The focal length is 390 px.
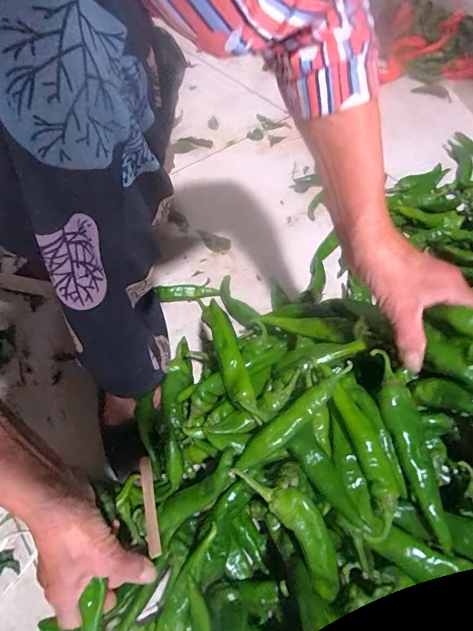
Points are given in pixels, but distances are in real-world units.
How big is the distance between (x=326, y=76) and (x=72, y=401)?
1.502ft

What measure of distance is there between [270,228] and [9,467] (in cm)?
53.0

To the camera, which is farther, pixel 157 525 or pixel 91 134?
pixel 157 525

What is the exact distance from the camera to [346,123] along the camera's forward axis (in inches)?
12.53

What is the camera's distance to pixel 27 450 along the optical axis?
0.293 m

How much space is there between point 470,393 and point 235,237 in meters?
0.441

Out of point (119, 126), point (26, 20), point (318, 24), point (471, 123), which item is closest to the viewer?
point (26, 20)

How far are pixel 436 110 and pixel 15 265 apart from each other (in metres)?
0.984

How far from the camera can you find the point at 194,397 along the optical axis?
1.364 feet

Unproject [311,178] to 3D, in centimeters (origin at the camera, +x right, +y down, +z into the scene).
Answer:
(14.3, -26.0, 74.0)

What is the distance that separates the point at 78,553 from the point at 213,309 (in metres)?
0.248

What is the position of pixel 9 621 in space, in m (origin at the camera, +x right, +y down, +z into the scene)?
(-0.217, 0.293, 0.372)

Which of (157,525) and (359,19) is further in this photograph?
(157,525)

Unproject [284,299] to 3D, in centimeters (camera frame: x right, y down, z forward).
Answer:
(7.3, -2.5, 58.9)

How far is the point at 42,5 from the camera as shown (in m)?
0.126

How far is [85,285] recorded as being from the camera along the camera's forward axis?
20.7cm

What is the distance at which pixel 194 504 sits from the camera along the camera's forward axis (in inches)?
14.11

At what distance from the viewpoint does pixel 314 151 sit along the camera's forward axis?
0.349m

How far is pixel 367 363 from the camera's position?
16.67 inches

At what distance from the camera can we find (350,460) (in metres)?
0.339

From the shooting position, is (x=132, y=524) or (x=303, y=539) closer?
(x=303, y=539)

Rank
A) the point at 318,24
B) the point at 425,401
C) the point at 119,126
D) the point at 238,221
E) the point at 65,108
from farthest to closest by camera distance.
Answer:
the point at 238,221, the point at 425,401, the point at 318,24, the point at 119,126, the point at 65,108

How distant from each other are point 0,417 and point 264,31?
329 millimetres
